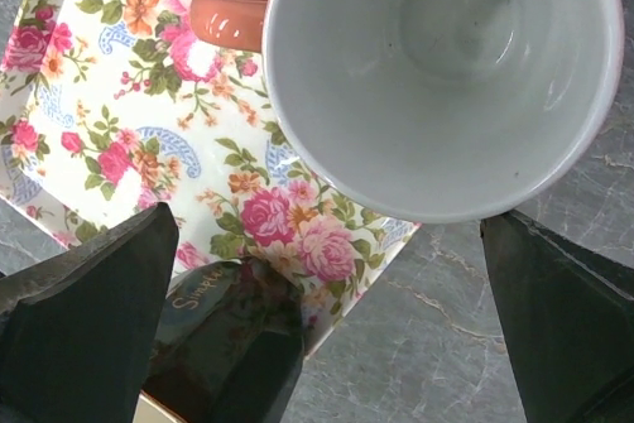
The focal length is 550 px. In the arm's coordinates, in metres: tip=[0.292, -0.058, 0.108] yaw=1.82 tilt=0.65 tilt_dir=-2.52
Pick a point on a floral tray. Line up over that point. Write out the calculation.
Floral tray: at (129, 124)
Going straight down, the gripper lands at: (390, 128)
Gap right in the picture ≈ -0.135 m
Gap up in the picture ≈ -0.007 m
Picture right, in the arm's axes = (cos(yaw), sin(yaw)) = (cos(1.82), sin(1.82)) = (-0.247, 0.969)
Picture up, in the arm's axes = (-sin(yaw), cos(yaw)) = (-0.969, -0.247)
Move = gap right × picture right + gap up × picture up = -0.135 × (-0.247, 0.969) + (-0.007) × (-0.969, -0.247) = (0.040, -0.129) m
Goal = tip + move = (0.292, -0.058) + (0.040, -0.129) = (0.332, -0.187) m
Distance to move = √(0.040² + (-0.129)²) = 0.135 m
Lined up before the move (within 0.02 m)? 0.135 ≥ 0.02, so no
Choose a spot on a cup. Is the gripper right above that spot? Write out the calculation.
Cup: at (435, 25)
Going straight down, the gripper lands at: (390, 128)
Gap right in the picture ≈ 0.019 m
Gap up in the picture ≈ 0.046 m
Picture right, in the arm's axes = (cos(yaw), sin(yaw)) = (cos(1.82), sin(1.82)) = (-0.247, 0.969)
Picture up, in the arm's axes = (-sin(yaw), cos(yaw)) = (-0.969, -0.247)
Move = gap right × picture right + gap up × picture up = 0.019 × (-0.247, 0.969) + 0.046 × (-0.969, -0.247) = (-0.049, 0.007) m
Goal = tip + move = (0.292, -0.058) + (-0.049, 0.007) = (0.243, -0.051) m
Distance to move = √((-0.049)² + 0.007²) = 0.049 m
Lined up (within 0.02 m)? 0.049 ≥ 0.02, so no
